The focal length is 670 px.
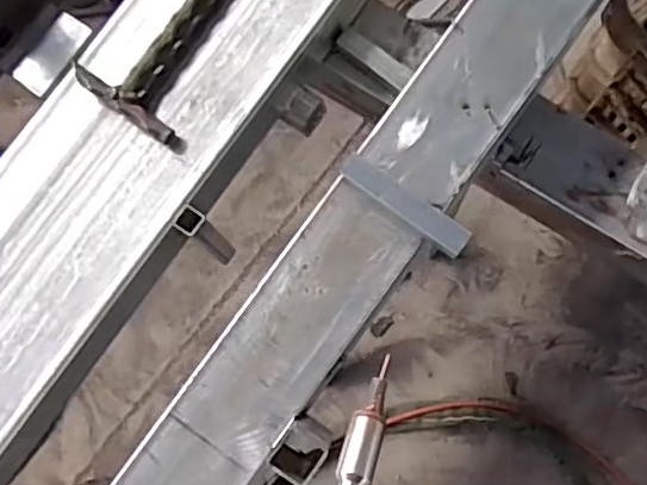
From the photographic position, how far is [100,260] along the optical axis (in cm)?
55.0

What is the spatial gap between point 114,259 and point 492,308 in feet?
2.672

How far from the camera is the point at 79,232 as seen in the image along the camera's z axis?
1.825 ft

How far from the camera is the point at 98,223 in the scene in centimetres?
55.5

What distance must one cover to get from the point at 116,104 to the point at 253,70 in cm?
11.0

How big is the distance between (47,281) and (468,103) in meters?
0.354

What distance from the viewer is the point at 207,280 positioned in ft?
4.126

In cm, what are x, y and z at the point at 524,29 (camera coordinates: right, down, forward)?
(15.4, -15.8, 51.3)

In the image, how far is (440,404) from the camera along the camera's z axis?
1.166 meters

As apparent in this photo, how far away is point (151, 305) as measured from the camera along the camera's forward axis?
123.7 cm

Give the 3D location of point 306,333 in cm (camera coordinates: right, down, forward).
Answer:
(-1.0, 6.7, 48.5)

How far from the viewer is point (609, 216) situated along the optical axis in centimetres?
57.5

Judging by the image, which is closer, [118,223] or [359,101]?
[118,223]

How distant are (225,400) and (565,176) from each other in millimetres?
349

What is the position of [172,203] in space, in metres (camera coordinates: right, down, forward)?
(-0.117, -0.028, 0.555)

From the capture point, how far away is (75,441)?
1.221 metres

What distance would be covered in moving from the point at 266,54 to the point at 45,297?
26.1 cm

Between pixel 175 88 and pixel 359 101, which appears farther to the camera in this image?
pixel 359 101

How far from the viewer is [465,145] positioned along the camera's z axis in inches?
19.74

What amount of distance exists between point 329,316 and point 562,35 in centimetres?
27.5
